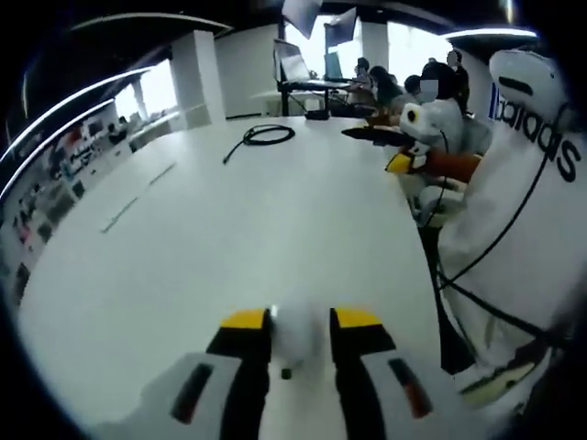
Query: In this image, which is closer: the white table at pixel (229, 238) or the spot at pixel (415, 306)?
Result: spot at pixel (415, 306)
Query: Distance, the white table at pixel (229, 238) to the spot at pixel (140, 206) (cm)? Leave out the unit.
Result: 27.5
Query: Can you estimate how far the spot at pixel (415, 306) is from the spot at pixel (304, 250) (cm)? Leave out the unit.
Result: 13.6
